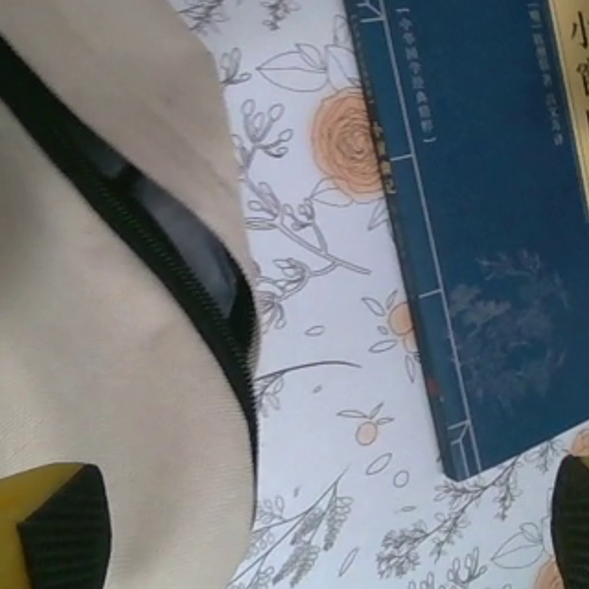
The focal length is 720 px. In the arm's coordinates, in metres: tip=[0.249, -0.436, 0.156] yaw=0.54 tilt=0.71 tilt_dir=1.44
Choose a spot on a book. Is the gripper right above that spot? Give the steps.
Book: pixel (514, 210)
Going straight down, the gripper lands at: (162, 405)
Offset right in the image ≈ 0.144 m
Offset up in the image ≈ 0.055 m
Image right, in the arm's axes = (cos(yaw), sin(yaw)) = (cos(0.54), sin(0.54)) = (0.858, 0.514)
Image up, in the arm's axes = (-sin(yaw), cos(yaw)) = (-0.514, 0.858)
Move = offset right × image right + offset up × image up = 0.144 × (0.858, 0.514) + 0.055 × (-0.514, 0.858) = (0.095, 0.121) m
Goal = tip + move = (0.249, -0.436) + (0.095, 0.121) = (0.344, -0.315) m
Length of the move = √(0.095² + 0.121²) = 0.154 m
Lined up (within 0.02 m)? 0.154 ≥ 0.02, so no
